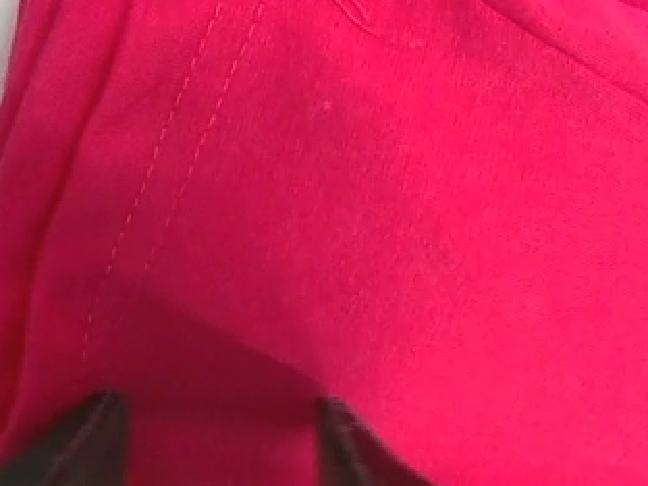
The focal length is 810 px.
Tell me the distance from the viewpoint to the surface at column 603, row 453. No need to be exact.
0.19m.
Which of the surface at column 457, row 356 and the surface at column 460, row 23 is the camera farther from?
The surface at column 457, row 356.
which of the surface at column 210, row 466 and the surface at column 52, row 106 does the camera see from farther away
The surface at column 210, row 466.
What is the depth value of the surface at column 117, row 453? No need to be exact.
0.13m.
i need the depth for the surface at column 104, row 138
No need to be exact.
0.13m.
